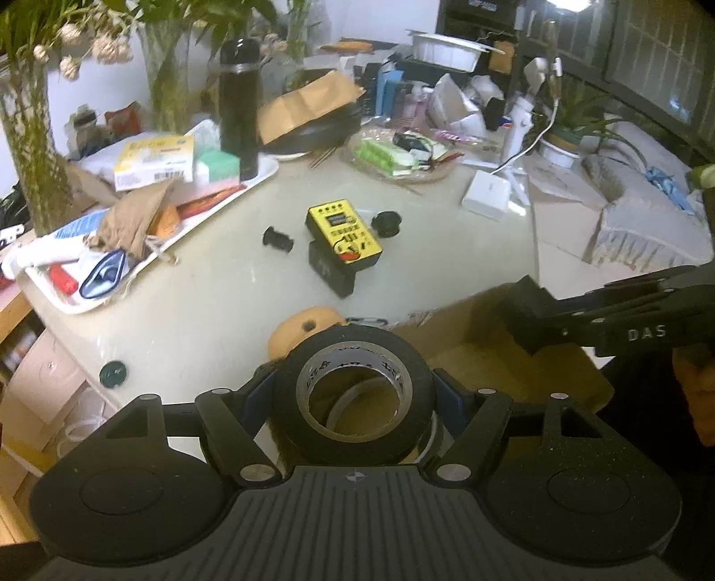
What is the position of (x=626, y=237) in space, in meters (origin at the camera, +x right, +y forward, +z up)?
(1.198, 1.080, 0.262)

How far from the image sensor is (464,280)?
393mm

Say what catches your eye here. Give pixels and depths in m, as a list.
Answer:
- open cardboard box (514, 367): 0.284 m
- black tape roll (291, 393): 0.132 m

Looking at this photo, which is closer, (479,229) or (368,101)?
(479,229)

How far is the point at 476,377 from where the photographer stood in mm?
283

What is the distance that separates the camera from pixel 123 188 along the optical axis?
33.5 cm

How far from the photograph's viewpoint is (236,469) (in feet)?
0.20

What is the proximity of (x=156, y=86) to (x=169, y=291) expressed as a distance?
1.204 ft

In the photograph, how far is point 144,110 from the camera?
63.2 cm

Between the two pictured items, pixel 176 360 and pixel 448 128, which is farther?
pixel 448 128

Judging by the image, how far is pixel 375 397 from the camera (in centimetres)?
25.5

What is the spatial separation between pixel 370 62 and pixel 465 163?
36.6cm

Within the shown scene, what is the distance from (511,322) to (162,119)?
58.4cm

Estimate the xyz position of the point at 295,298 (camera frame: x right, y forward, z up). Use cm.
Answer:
(-6.1, 34.1, -0.1)

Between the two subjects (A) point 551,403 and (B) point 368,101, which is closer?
(A) point 551,403

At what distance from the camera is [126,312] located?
0.976 ft

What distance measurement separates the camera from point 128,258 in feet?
0.96

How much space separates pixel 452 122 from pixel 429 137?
0.391 feet
